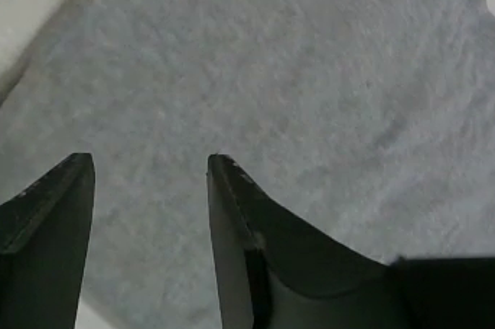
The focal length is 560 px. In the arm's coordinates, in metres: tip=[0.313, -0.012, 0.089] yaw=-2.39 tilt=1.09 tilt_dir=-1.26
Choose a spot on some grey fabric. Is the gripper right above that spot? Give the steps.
Grey fabric: at (289, 20)
Going straight down, the gripper lands at: (20, 157)
Gap right in the picture ≈ 0.148 m
Gap up in the picture ≈ 0.068 m
Picture right, in the arm's axes = (cos(yaw), sin(yaw)) = (cos(-2.39), sin(-2.39)) = (-0.731, -0.683)
Picture up, in the arm's axes = (-sin(yaw), cos(yaw)) = (0.683, -0.731)
Move = gap right × picture right + gap up × picture up = 0.148 × (-0.731, -0.683) + 0.068 × (0.683, -0.731) = (-0.062, -0.151) m
Goal = tip + move = (0.313, -0.012) + (-0.062, -0.151) = (0.251, -0.163) m
Distance to move = √((-0.062)² + (-0.151)²) = 0.163 m
Lined up (within 0.02 m)? 0.163 ≥ 0.02, so no
